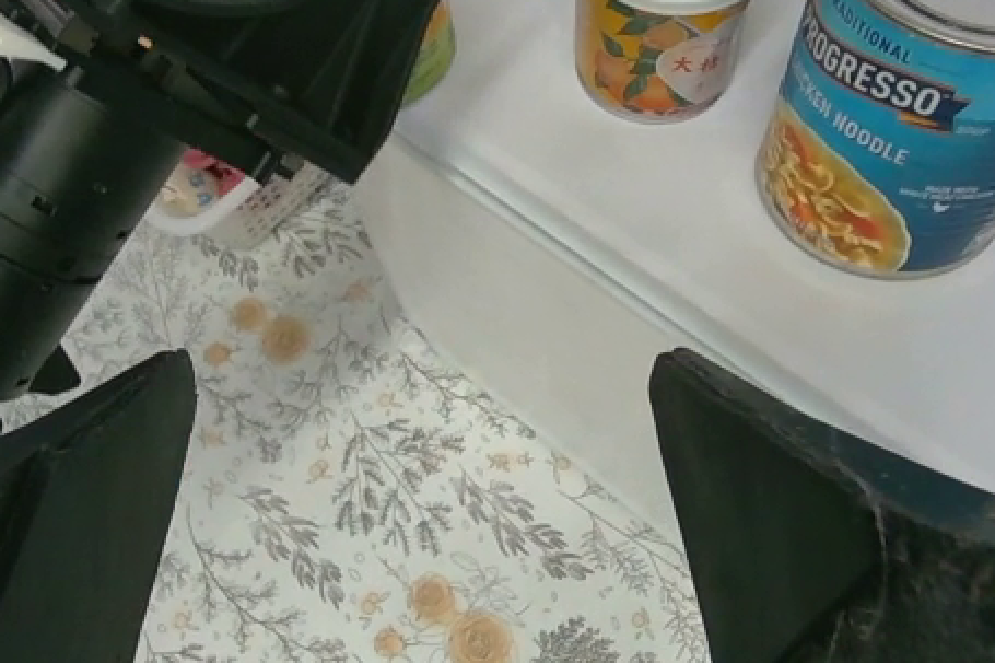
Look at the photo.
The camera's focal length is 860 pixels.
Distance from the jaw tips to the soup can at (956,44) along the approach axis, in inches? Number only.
3.6
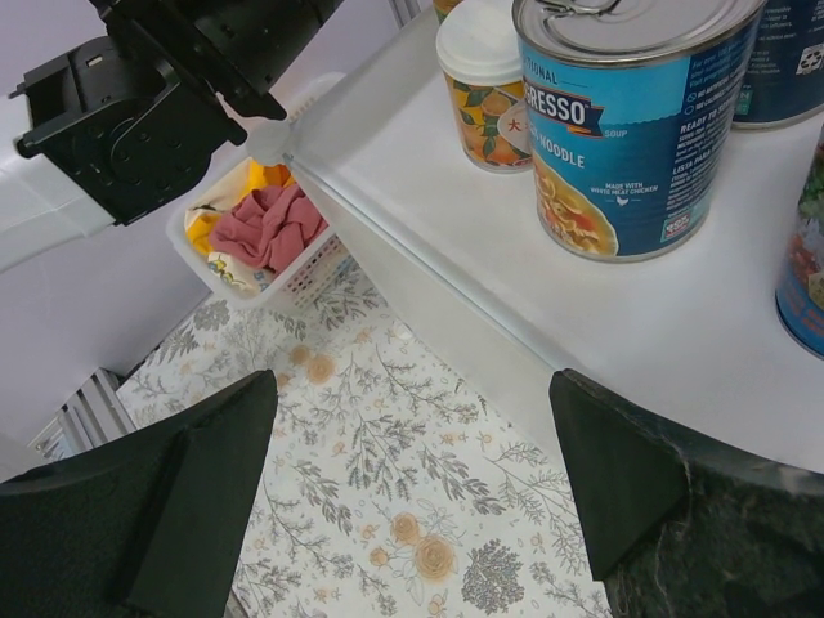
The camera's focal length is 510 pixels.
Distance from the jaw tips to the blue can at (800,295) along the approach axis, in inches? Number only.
1.8
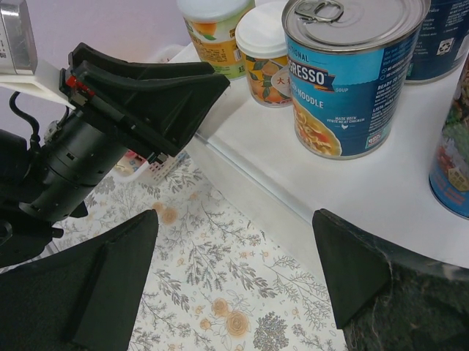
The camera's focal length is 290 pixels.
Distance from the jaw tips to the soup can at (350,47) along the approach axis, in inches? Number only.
3.1
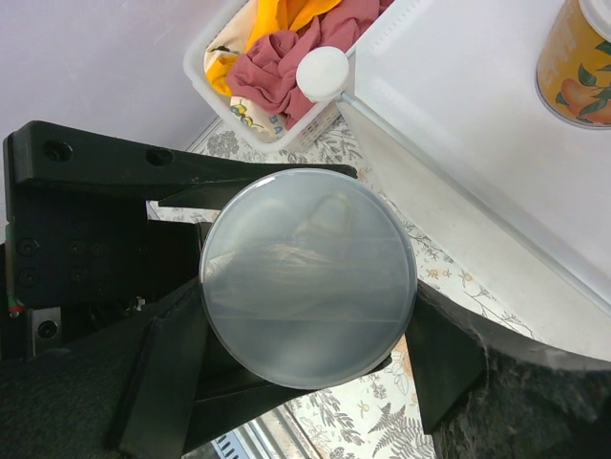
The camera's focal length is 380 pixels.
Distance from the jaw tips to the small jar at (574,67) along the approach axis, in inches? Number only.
3.3
